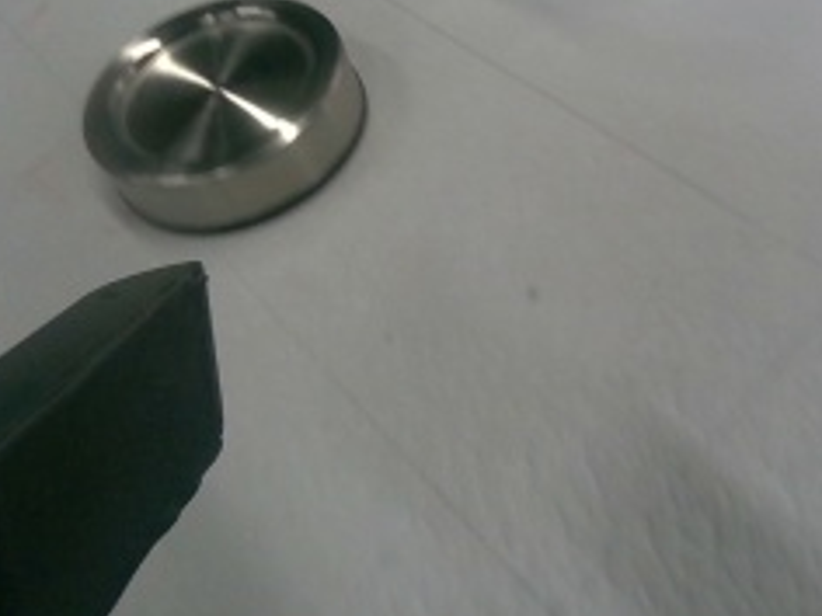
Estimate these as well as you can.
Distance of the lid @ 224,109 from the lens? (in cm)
About 19.5 centimetres
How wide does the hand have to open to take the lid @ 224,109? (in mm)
About 66 millimetres
